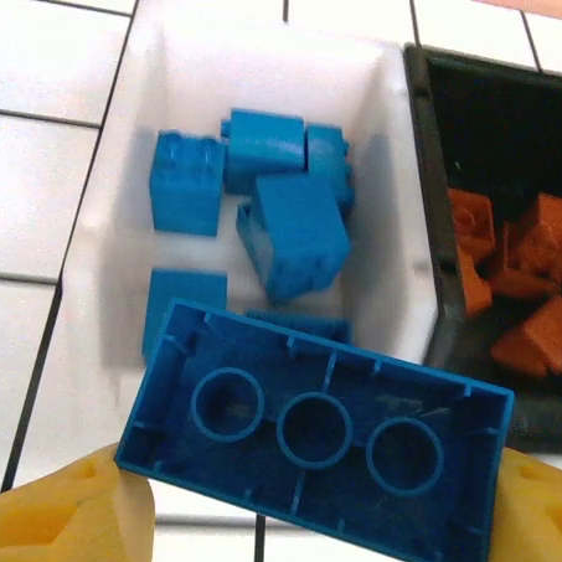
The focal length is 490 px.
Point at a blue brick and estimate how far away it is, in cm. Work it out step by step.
Position in the image: (266, 142)
Endpoints: (227, 151), (304, 151)
Apparent size = 304 - 227 = 77 px
Real size ≈ 3.8 cm
Distance = focal length × real size / apparent size = 490 × 3.8 / 77 = 24.2 cm
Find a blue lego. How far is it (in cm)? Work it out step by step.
Position in the image: (362, 447)
Endpoints: (146, 374), (494, 487)
Apparent size = √((494 - 146)² + (487 - 374)²) = 366 px
Real size ≈ 6.0 cm
Distance = focal length × real size / apparent size = 490 × 6.0 / 366 = 8.0 cm
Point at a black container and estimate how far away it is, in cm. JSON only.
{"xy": [522, 133], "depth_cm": 26.3}
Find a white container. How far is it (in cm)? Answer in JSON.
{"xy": [191, 67], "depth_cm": 23.1}
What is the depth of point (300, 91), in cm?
24.3
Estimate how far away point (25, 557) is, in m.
0.06
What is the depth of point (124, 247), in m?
0.18
